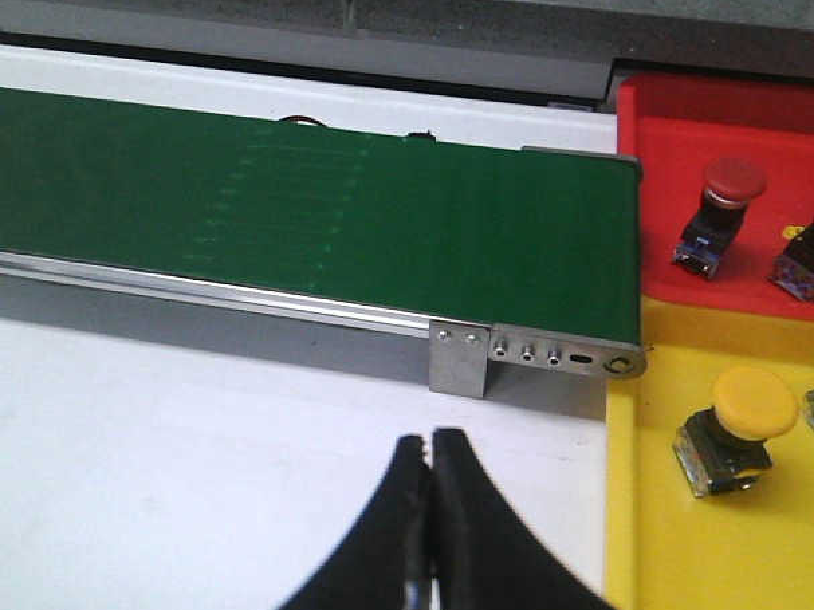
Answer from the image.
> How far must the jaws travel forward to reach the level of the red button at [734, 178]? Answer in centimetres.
30.8
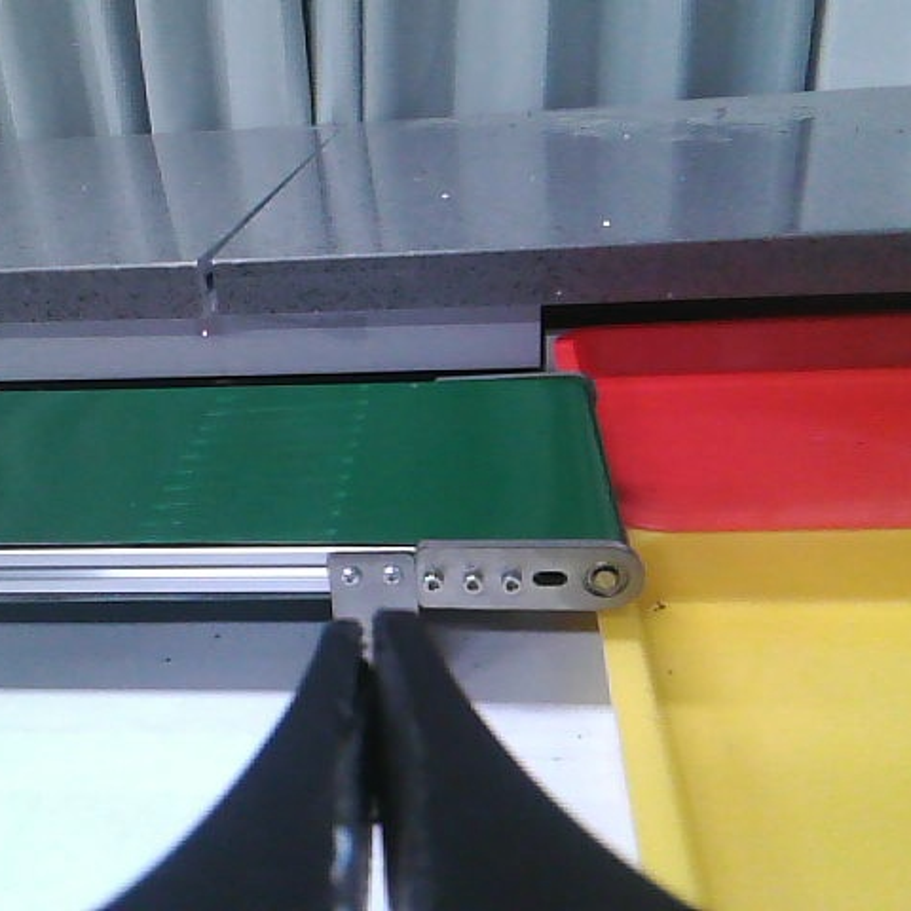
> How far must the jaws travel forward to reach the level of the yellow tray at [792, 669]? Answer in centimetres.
21.4
